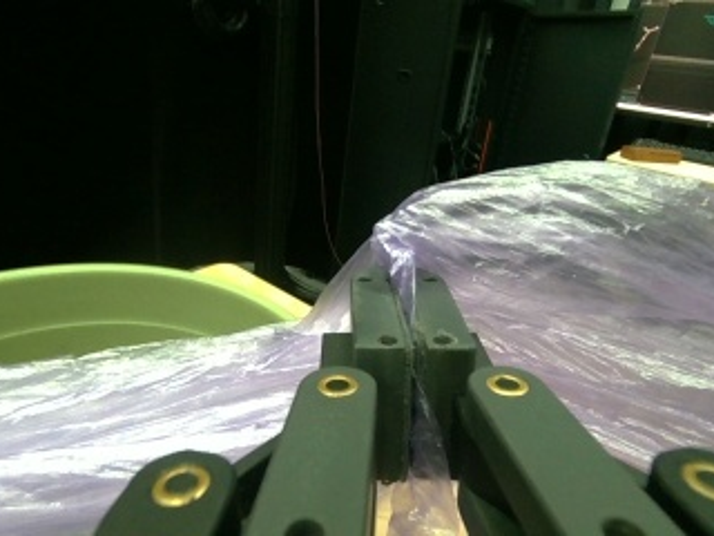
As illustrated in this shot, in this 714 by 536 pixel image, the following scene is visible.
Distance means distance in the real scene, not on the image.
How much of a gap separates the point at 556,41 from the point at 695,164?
0.624 metres

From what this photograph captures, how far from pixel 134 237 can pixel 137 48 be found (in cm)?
52.3

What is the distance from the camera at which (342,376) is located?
71mm

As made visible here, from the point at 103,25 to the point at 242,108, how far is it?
43.9cm

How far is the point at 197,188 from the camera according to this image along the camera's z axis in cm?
151.2

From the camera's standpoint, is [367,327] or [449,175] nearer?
[367,327]

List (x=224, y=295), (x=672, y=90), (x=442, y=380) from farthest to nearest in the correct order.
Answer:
1. (x=672, y=90)
2. (x=224, y=295)
3. (x=442, y=380)

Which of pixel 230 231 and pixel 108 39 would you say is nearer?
pixel 108 39

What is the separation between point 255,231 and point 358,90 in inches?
22.98

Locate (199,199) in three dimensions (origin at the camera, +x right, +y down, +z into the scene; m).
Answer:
(-0.498, -0.216, 1.529)

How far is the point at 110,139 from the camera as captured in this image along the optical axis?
1275 mm

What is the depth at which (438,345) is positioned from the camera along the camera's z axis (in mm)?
76

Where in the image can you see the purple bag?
(603, 257)

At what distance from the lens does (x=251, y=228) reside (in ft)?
5.572

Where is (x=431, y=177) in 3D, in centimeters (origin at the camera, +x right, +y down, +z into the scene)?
(24.5, -29.7, 160.0)

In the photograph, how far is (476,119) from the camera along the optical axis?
2002 millimetres

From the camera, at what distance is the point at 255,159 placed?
1.608m

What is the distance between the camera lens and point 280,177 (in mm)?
1583
